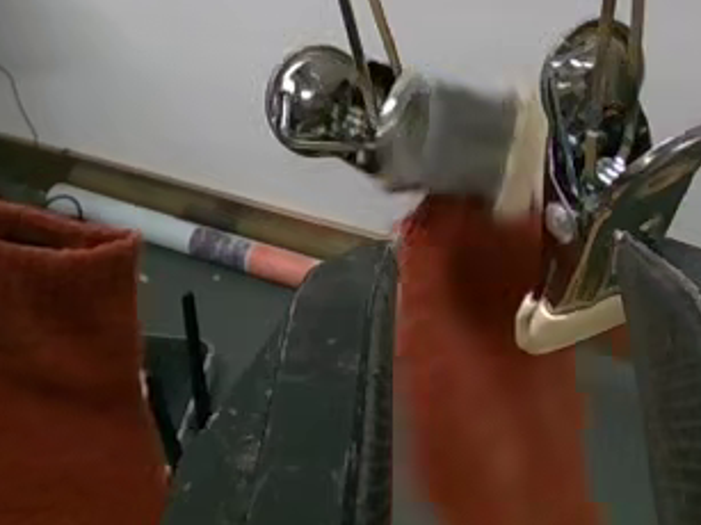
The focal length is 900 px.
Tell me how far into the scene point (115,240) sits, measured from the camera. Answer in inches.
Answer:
About 9.7 in from the camera.
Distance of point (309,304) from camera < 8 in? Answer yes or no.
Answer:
Yes.
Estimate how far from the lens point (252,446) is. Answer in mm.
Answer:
Approximately 71 mm.
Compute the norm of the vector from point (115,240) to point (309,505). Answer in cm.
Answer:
Roughly 19.2 cm in a straight line.
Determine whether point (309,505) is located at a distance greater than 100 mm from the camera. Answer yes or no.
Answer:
No.
